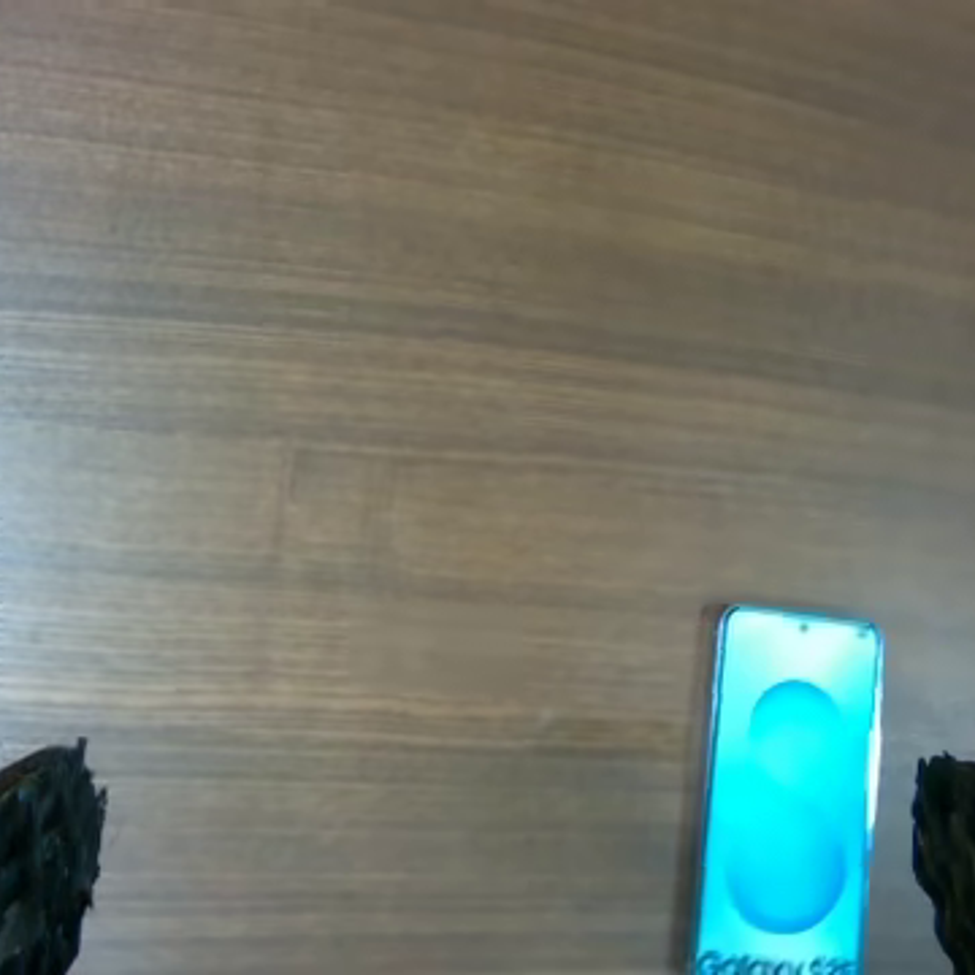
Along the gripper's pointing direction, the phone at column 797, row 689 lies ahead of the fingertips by 20.7 cm.
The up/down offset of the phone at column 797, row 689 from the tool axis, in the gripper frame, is 15.2 cm down.
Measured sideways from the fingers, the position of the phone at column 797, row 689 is 10.9 cm right.
